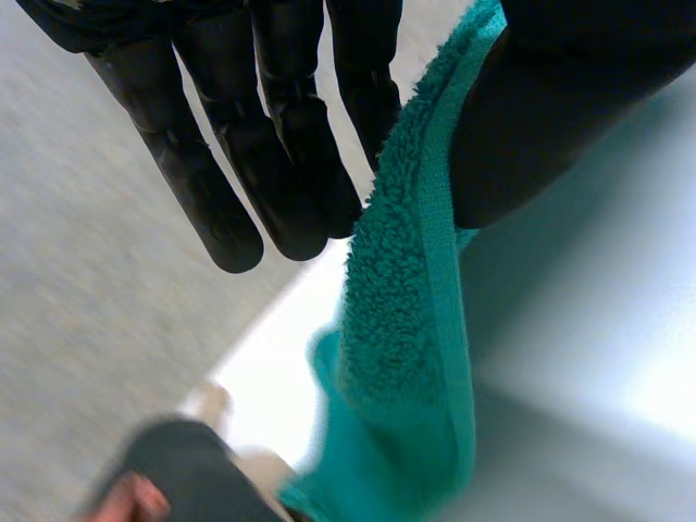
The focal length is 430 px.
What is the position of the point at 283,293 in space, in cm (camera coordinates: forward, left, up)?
(65.3, 10.0, -4.3)

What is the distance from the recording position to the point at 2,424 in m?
0.511

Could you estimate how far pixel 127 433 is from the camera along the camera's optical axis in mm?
565

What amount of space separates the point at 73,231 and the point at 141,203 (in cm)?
8.8

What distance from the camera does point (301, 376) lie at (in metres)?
0.410

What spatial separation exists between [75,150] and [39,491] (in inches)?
16.88

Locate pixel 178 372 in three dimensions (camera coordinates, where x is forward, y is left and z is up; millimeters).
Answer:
(591, 237, -150)

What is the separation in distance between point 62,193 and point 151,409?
30.6 centimetres

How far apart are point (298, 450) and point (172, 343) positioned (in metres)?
0.340

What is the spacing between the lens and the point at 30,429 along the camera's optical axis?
1.712 ft

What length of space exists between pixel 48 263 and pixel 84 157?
0.143 m

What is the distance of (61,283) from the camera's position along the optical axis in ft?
1.754

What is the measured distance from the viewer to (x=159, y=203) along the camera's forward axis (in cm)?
58.1

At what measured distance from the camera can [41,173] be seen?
1.725 feet

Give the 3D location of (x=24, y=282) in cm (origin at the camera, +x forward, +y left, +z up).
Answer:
(51.9, 39.8, -2.1)

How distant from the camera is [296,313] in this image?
1.892 feet

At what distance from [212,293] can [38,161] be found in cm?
26.8

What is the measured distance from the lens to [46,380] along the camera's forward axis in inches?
20.78
